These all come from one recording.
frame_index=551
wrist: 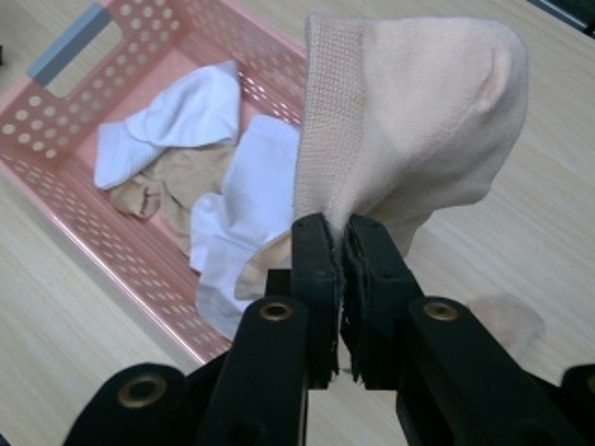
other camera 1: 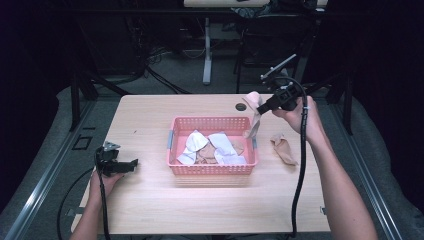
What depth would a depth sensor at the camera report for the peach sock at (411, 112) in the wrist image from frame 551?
~10.8 cm.

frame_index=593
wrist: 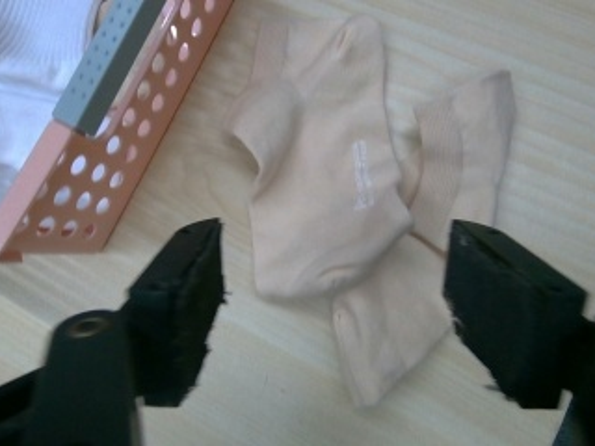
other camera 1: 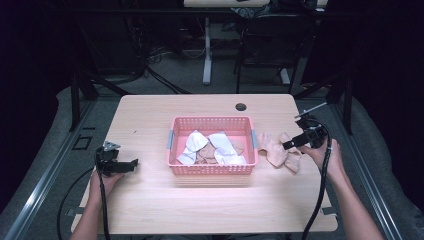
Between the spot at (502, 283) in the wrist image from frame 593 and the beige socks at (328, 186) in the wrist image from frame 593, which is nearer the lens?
The spot at (502, 283) in the wrist image from frame 593.

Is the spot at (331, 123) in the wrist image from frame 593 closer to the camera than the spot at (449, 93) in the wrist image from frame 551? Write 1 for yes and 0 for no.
0

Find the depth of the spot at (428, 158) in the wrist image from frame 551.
~11.5 cm.

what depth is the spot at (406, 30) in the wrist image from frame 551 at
~10.6 cm.

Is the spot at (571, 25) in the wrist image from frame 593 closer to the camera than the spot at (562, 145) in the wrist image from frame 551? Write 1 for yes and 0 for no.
1

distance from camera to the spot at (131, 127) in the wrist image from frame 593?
~19.4 cm.

